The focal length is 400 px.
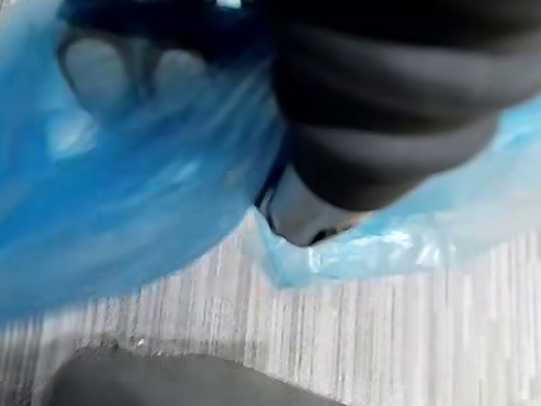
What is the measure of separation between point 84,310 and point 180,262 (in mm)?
473

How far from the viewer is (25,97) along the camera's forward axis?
0.12 m

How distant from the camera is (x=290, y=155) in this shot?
0.09 meters

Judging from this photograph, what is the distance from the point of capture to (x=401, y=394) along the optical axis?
2.784ft

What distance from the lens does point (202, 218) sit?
112 millimetres

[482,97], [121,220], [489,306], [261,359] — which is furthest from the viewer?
[489,306]

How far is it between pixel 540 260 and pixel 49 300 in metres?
1.37

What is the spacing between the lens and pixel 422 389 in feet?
2.91

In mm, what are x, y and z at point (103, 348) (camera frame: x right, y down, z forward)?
(-226, 197, 522)

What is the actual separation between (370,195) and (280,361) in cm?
66.7

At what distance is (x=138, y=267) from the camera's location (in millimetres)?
113

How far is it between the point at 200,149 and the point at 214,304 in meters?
0.56

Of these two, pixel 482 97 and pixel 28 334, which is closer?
pixel 482 97

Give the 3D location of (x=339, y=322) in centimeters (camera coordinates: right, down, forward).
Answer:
(13.1, 22.7, 77.3)

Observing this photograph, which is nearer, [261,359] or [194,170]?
[194,170]

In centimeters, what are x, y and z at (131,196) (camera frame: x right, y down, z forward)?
(-3.8, -0.2, 10.7)

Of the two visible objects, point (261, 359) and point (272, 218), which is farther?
point (261, 359)

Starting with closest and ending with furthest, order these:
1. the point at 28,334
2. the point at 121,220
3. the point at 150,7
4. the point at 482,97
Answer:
1. the point at 482,97
2. the point at 150,7
3. the point at 121,220
4. the point at 28,334

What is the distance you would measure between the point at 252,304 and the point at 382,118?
63.2 cm

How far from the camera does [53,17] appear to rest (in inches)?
3.82

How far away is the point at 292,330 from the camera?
0.71m

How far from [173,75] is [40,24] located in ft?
0.15

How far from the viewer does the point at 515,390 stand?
1102 mm
